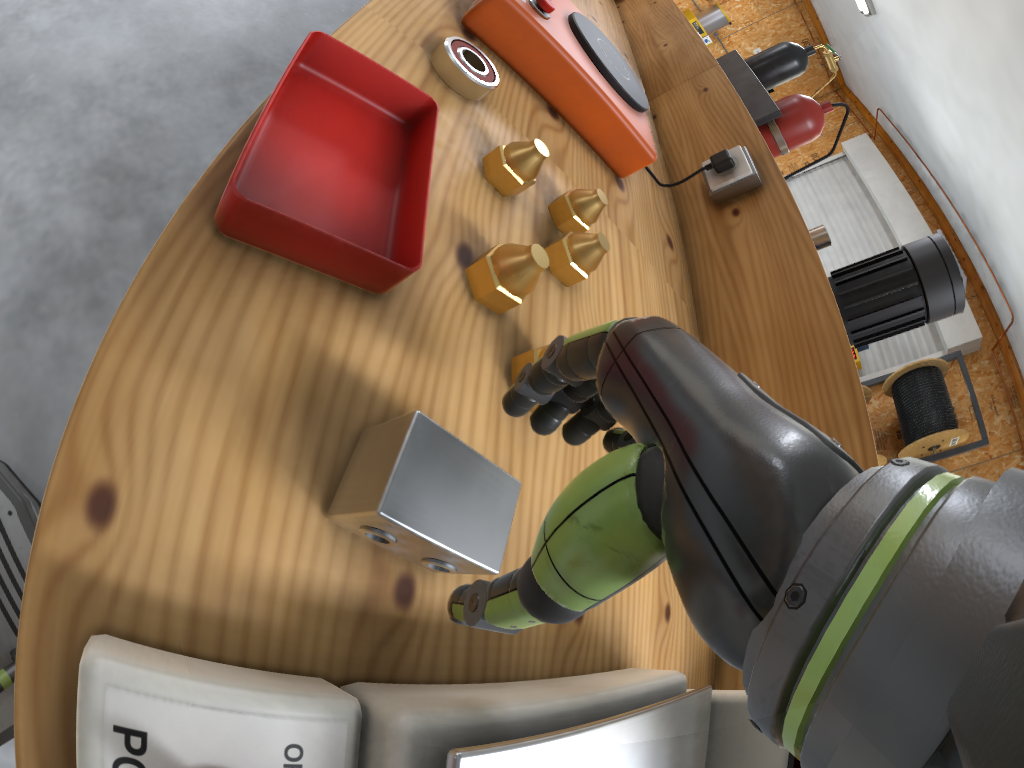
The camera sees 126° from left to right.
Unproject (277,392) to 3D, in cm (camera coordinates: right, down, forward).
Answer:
(-10.9, 0.4, 19.8)

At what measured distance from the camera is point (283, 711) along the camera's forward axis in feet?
0.399

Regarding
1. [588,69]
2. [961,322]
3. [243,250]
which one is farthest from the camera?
[961,322]

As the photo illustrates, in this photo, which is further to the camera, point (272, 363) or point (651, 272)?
point (651, 272)

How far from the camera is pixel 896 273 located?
0.617 meters

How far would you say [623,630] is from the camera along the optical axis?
0.341m

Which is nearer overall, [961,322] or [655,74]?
[655,74]

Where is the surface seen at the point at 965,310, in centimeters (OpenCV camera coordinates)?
(320.3, -51.9, 215.0)

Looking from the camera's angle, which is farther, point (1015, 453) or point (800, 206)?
point (800, 206)

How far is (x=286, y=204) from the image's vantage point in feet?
0.727

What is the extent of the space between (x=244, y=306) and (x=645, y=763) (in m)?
0.318

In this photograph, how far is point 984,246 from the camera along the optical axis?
1929mm

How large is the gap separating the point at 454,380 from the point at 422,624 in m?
0.144

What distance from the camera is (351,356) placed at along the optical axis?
0.234m

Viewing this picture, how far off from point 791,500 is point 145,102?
1576 millimetres

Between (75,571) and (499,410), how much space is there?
0.840ft

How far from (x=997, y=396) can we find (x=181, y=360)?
3900 millimetres

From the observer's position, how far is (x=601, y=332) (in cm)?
15.0

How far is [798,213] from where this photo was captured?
0.611m

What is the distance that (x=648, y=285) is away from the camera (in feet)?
1.876

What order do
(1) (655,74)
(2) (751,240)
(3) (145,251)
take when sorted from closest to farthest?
1. (2) (751,240)
2. (3) (145,251)
3. (1) (655,74)

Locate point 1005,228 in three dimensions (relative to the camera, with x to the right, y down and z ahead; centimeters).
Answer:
(291.9, -92.0, 151.9)

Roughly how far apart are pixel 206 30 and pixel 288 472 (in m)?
1.778
